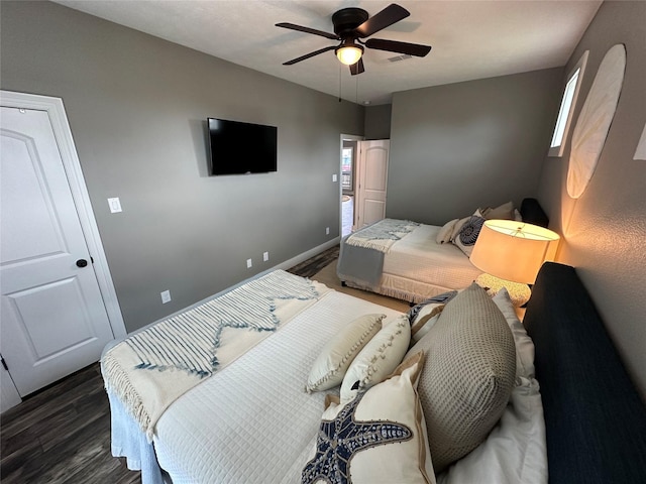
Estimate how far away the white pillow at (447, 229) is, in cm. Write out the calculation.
Endpoints: (452, 219), (442, 243)
Real size ≈ 29.8 cm
Apparent size = sqrt((452 - 442)^2 + (243 - 219)^2) = 26 px
Focal length ≈ 260 px
Depth = focal length * real size / apparent size = 260 * 29.8 / 26 = 298.0 cm
